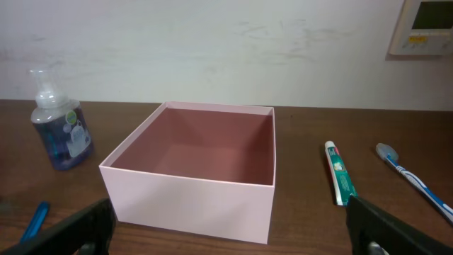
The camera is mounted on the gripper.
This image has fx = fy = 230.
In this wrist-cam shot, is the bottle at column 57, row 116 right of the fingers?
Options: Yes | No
No

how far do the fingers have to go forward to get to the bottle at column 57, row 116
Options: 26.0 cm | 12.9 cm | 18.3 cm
26.0 cm

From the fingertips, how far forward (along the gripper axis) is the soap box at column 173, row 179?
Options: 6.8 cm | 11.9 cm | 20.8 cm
11.9 cm

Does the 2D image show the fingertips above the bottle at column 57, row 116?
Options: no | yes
no

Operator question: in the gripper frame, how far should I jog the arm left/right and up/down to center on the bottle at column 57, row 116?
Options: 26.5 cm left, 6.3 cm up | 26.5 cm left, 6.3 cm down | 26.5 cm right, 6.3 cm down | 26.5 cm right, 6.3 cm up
26.5 cm left, 6.3 cm down

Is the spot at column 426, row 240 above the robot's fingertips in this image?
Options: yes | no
no

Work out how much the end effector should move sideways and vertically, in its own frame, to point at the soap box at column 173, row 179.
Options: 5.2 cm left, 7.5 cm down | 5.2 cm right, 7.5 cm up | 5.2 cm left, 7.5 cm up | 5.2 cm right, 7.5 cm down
5.2 cm left, 7.5 cm down

